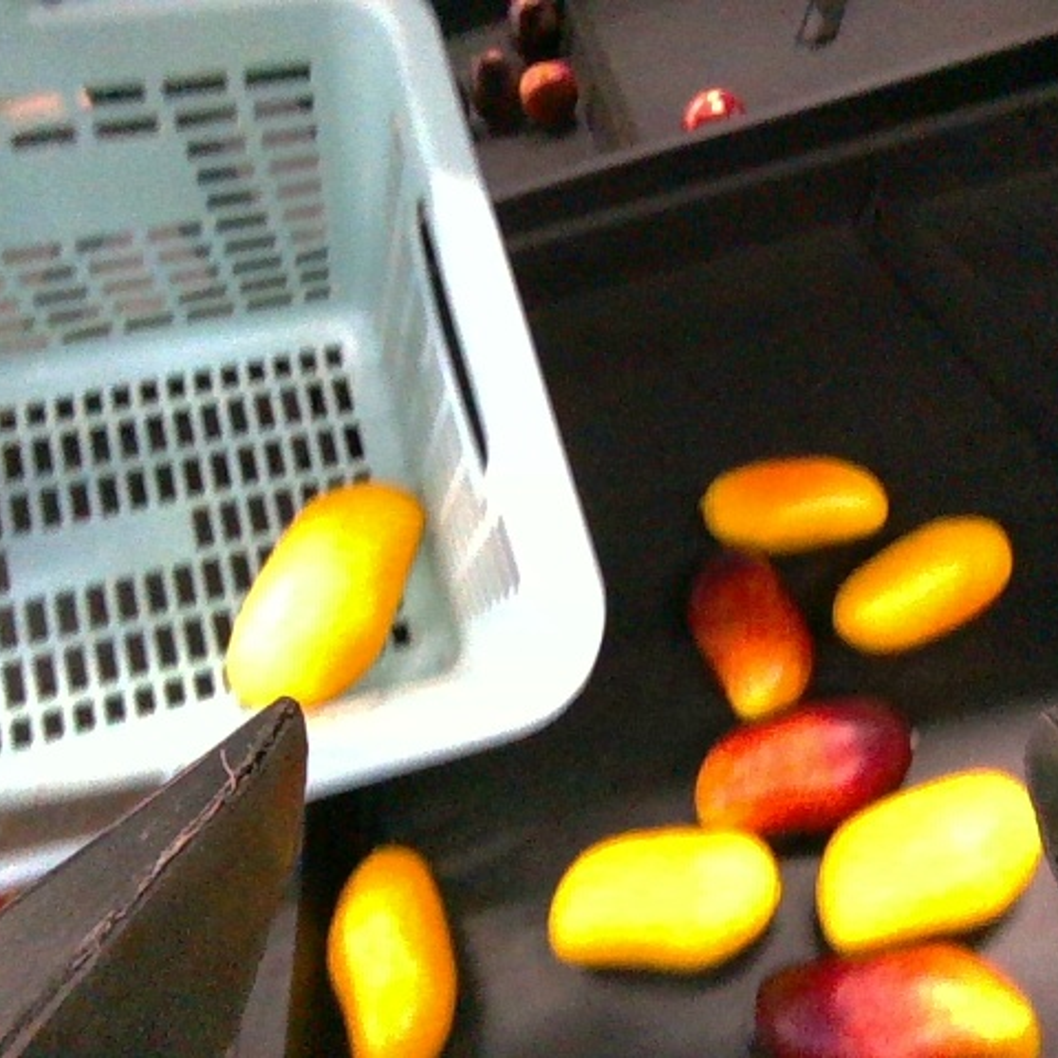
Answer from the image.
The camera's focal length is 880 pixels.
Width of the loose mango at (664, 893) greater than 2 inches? yep
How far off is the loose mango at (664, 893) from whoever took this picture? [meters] Maybe 0.401 meters.
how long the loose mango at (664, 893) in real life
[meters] It comes to about 0.107 meters.
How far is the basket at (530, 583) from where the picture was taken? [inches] Somewhere near 10.3 inches.
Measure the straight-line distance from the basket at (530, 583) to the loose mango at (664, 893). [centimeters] Roughly 21.1 centimeters in a straight line.
